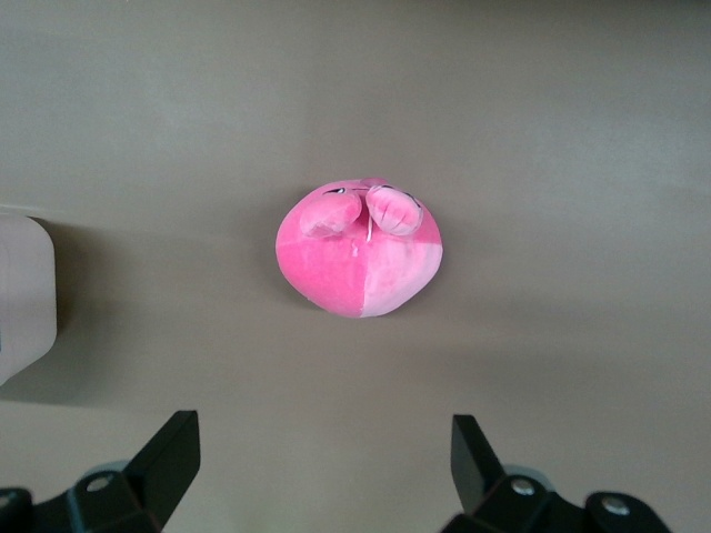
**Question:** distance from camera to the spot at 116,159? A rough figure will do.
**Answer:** ~538 millimetres

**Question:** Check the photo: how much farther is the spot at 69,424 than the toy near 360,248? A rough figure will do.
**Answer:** ~186 millimetres

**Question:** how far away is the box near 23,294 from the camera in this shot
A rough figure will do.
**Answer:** ~489 millimetres

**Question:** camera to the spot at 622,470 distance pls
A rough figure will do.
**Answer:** ~621 millimetres

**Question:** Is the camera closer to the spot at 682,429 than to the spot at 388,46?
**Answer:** no

